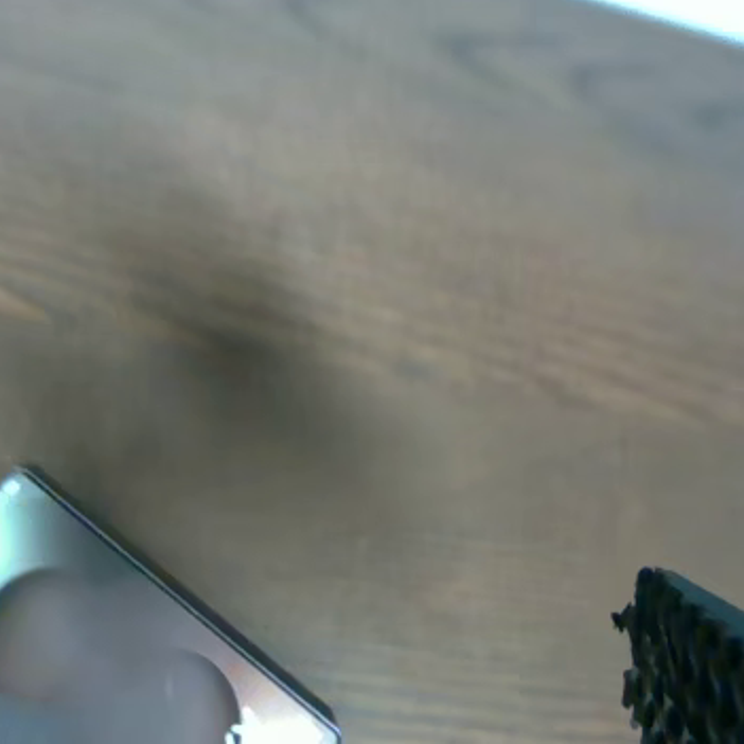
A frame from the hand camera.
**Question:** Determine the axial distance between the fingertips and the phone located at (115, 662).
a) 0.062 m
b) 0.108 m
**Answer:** b) 0.108 m

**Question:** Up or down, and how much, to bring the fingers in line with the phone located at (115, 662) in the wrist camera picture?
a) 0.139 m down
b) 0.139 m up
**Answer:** a) 0.139 m down

